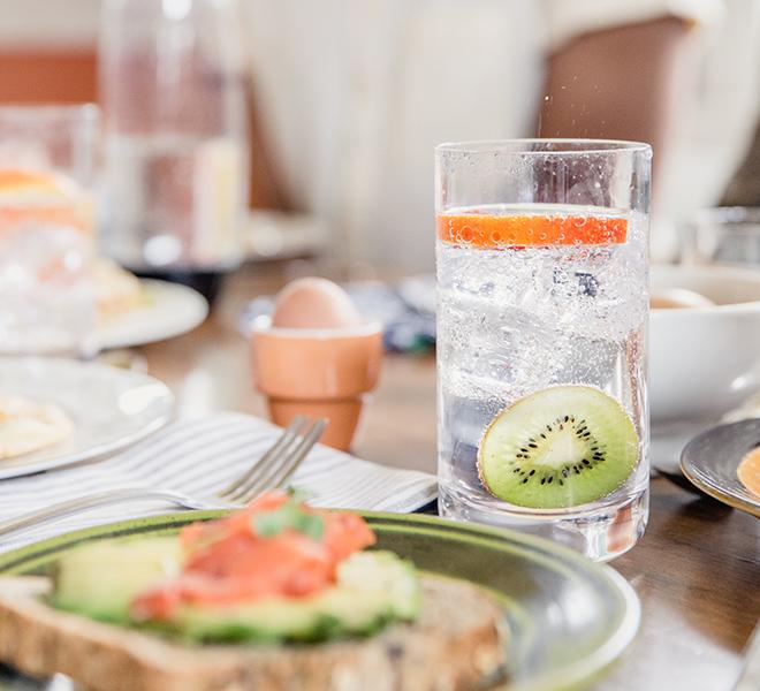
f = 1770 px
Of the terracotta egg cup and the drinking glass at 546,336, the camera is farther from the terracotta egg cup.
The direct distance between the orange slice in water at 529,229 and the kiwi slice in glass at 559,448 works out to 7.2 centimeters.
Between the drinking glass at 546,336 and the terracotta egg cup at 317,373, the distance is 18.8 centimeters.
